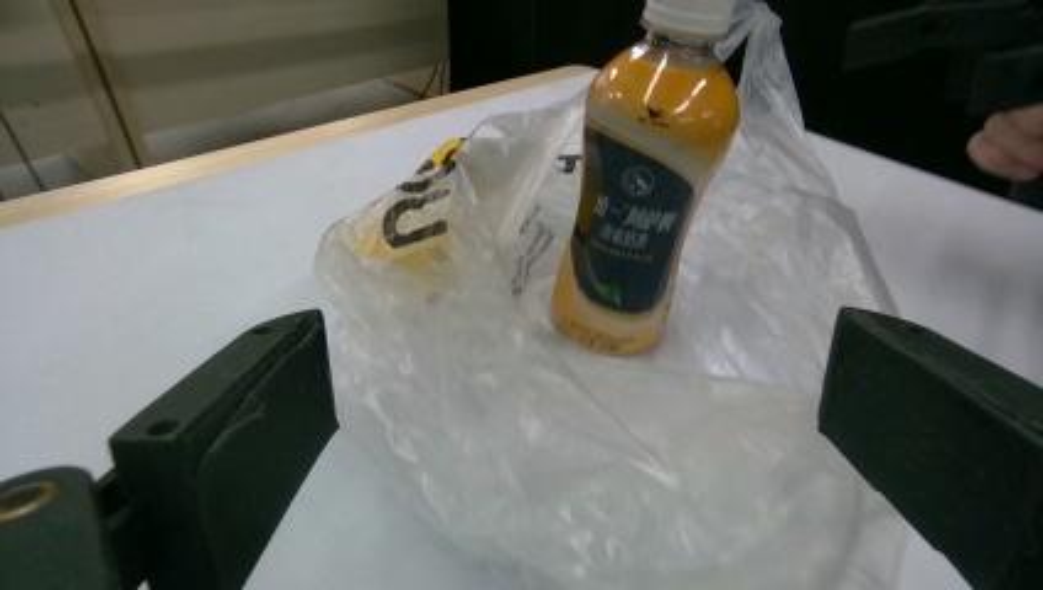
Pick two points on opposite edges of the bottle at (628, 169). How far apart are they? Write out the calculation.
Real span ~ 5.0 cm
Edge pixels: (585, 162), (708, 184)
Span in the image = sqrt((708 - 585)**2 + (184 - 162)**2) = 125 px
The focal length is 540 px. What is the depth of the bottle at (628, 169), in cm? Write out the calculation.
Distance from the camera = focal length * real span / span in the image = 540 * 5.0 / 125 = 21.6 cm
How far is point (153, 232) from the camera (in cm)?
30.7
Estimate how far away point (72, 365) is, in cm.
23.4
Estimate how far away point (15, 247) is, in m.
0.285
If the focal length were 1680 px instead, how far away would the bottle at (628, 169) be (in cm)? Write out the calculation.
Distance from the camera = focal length * real span / span in the image = 1680 * 5.0 / 125 = 67.2 cm
